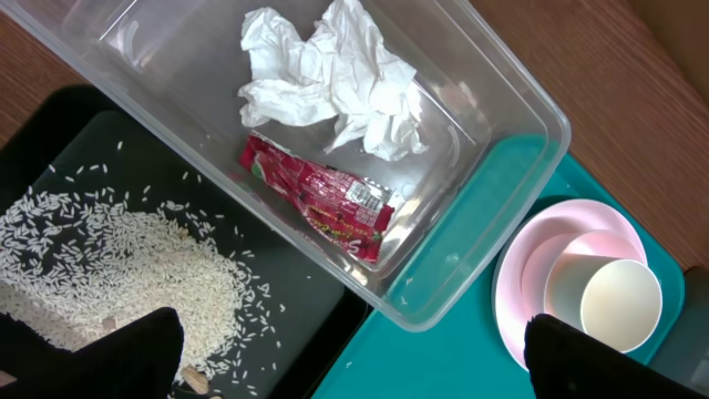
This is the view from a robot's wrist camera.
### Please report the left/right offset of the white napkin at pixel 326,77 from the gripper. (Unit: cm) Round it. Positive means right.
-2

### whats the distance to the red wrapper at pixel 340,203 from the gripper fingers
(Unit: cm) Round it.
21

### Is the target, the tray at pixel 449,361, left or right of where the fingers are?
right

### Tool tip moves 15 cm along its heading. Still short of the white napkin at pixel 326,77 afterwards? True or false?
True

### how much further does the gripper need to advance to be level with the tray at pixel 449,361
(Unit: cm) Round it.
18

